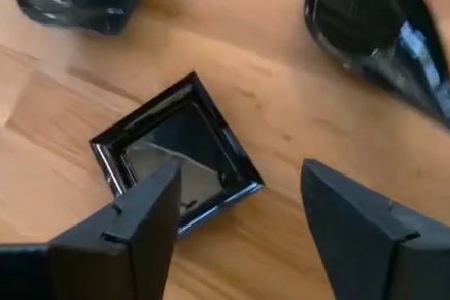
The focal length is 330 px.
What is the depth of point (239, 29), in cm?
17.5
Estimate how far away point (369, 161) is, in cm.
14.7
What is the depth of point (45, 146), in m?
0.185
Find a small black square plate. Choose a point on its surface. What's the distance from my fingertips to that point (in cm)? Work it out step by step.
Where the fingertips would meet: at (246, 173), depth: about 10.9 cm
Small black square plate: at (177, 128), depth: about 16.5 cm
Forward = object depth - fingertip depth = 16.5 - 10.9 = 5.6 cm
Right of the fingertips: about -2.9 cm
Down from the fingertips: about -1.3 cm
Total distance = sqrt(forward^2 + right^2 + down^2) = sqrt(5.6^2 + (-2.9)^2 + (-1.3)^2) = 6.4 cm
